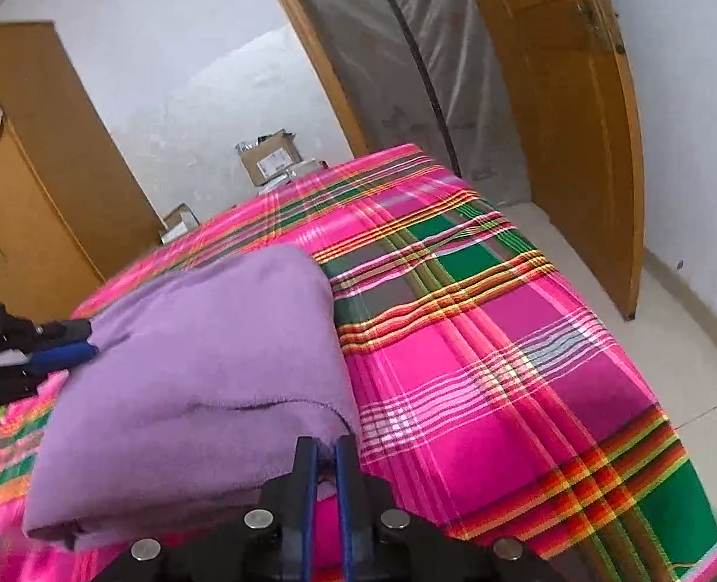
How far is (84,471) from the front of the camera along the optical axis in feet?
0.40

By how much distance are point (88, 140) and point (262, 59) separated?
0.81 m

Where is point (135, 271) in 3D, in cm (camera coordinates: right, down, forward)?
(-47.2, -5.8, 68.0)

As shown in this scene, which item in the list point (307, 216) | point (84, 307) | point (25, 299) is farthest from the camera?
point (25, 299)

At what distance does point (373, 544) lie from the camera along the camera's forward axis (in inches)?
2.55

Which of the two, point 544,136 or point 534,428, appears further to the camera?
point 544,136

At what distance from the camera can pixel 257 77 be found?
1.30m

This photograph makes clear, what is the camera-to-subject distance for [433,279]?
25.9cm

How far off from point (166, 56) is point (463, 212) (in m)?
1.58

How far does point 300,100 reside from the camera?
136.8cm

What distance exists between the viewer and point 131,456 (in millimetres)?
129

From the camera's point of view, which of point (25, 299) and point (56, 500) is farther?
point (25, 299)

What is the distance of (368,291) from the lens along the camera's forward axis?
0.904 ft

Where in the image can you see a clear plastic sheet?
(420, 88)

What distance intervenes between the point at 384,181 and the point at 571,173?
1103 mm

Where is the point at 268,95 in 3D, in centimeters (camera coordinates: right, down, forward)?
(-35.1, -83.6, 134.5)

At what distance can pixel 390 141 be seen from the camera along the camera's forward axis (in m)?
1.73

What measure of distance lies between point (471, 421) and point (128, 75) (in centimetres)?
183.9
